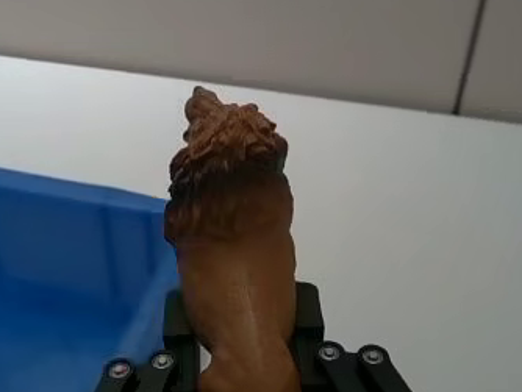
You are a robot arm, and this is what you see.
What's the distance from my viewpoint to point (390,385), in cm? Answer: Approximately 14.5 cm
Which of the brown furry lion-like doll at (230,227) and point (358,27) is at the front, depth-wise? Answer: The brown furry lion-like doll at (230,227)
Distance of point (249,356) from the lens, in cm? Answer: Approximately 14.8 cm
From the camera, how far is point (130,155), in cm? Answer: Approximately 46.3 cm
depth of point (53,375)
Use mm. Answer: Approximately 310 mm
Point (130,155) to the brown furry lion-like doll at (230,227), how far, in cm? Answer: Approximately 32.6 cm
